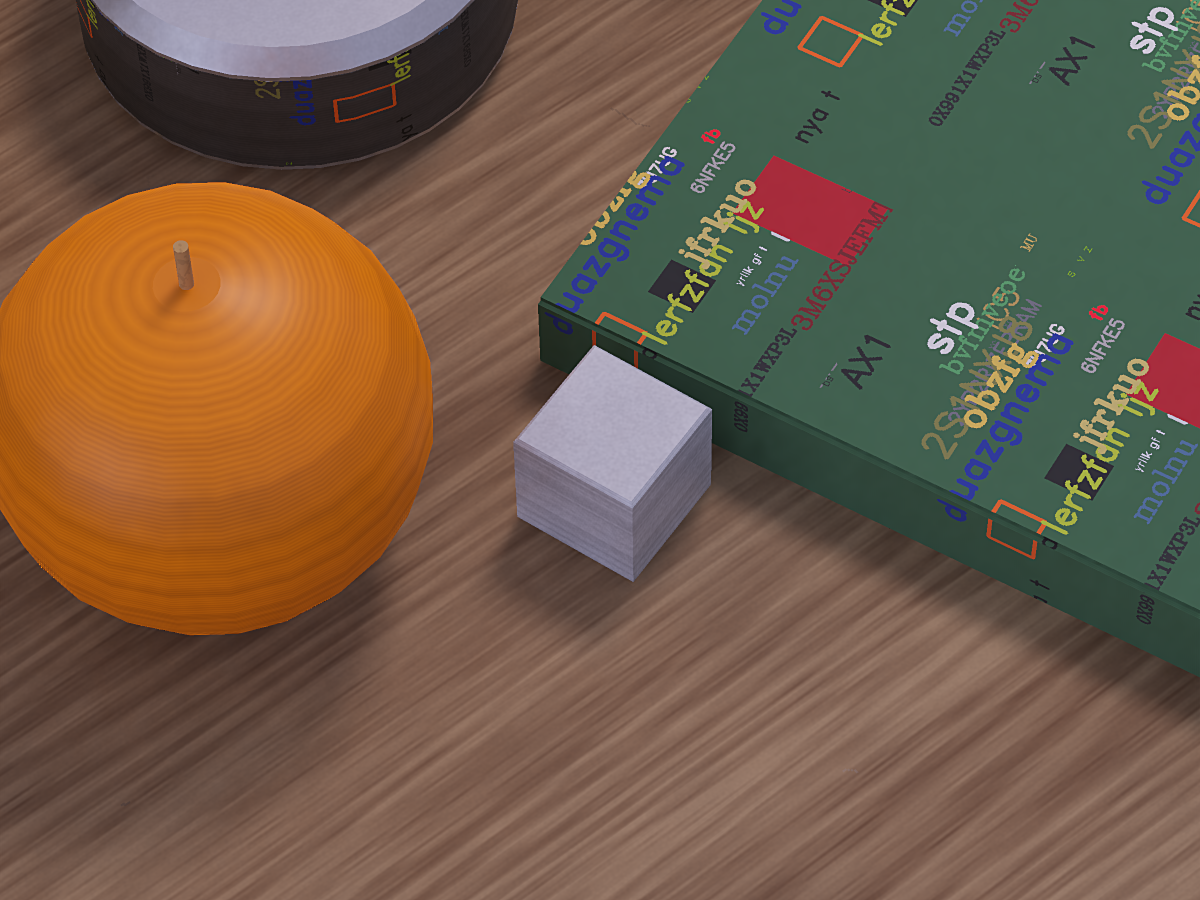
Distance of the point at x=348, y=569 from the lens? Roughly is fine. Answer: approx. 694 mm
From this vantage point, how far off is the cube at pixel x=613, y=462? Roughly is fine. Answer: approx. 713 mm
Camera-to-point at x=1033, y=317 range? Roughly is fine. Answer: approx. 737 mm
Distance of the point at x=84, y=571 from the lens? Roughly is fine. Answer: approx. 687 mm
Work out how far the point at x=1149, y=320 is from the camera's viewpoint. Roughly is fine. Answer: approx. 736 mm
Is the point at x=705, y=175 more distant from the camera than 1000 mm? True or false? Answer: false
